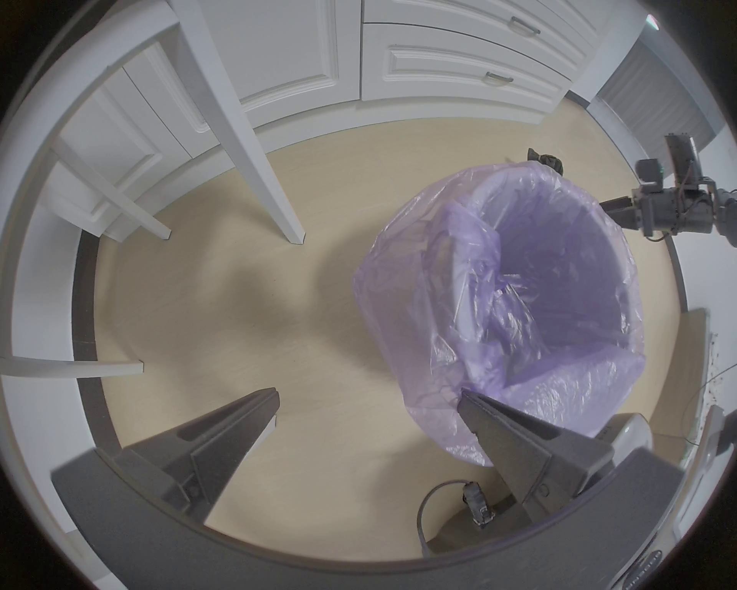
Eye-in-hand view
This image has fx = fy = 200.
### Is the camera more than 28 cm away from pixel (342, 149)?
Yes

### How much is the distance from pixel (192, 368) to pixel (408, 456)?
44.0 cm

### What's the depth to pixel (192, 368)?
29.9 cm

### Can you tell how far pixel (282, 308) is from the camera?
33.0 cm

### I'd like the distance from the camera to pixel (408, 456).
28.5 cm

